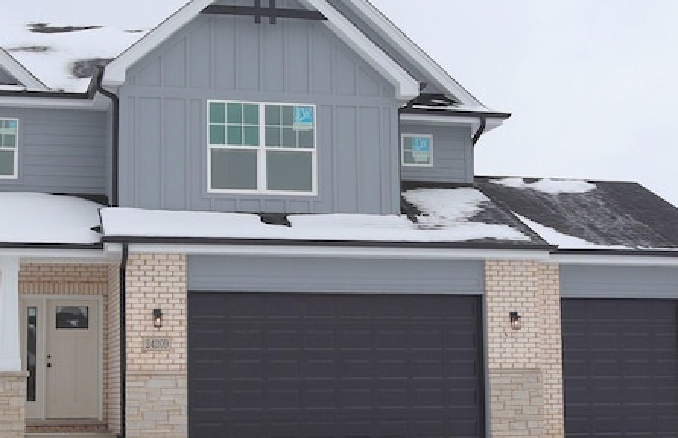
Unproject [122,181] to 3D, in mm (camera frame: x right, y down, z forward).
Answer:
(-3235, -557, 16619)

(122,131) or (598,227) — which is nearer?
(122,131)

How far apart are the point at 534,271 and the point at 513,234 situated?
66cm

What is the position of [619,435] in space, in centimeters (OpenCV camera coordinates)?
(461, 356, 1858)

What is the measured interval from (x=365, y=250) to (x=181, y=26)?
436 centimetres

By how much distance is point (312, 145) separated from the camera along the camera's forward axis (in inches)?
686

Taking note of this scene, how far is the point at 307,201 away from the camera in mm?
17374

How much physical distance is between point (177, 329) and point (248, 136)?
10.8 ft

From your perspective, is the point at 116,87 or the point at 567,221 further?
the point at 567,221

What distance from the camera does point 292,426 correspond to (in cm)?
1641

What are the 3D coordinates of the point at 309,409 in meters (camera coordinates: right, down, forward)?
(-0.44, 2.82, 16.52)

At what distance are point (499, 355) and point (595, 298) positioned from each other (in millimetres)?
2479

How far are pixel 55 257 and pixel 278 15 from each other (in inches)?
197

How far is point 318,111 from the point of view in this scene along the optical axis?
1750 cm

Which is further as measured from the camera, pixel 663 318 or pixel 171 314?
pixel 663 318

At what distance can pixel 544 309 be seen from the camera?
18.0 metres

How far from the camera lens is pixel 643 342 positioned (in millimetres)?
18977

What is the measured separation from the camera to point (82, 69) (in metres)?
19.6

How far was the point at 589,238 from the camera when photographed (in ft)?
62.2

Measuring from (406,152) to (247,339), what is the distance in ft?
17.7

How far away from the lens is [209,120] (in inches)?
671
